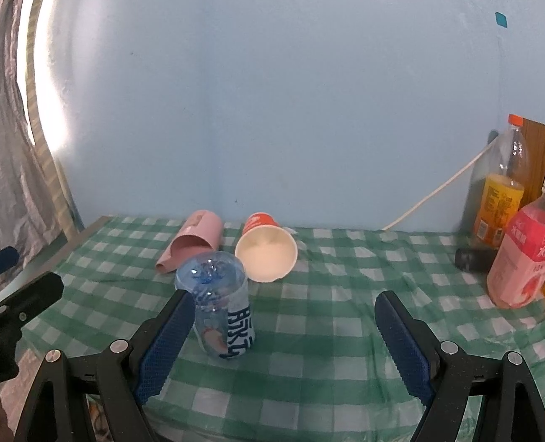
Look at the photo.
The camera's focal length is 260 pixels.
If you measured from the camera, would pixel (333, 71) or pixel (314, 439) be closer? pixel (314, 439)
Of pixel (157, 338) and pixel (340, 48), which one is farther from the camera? pixel (340, 48)
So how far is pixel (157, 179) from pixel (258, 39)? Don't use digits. thirty-five centimetres
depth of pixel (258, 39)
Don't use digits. thirty-six centimetres
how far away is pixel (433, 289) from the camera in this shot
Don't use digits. thirty-one centimetres
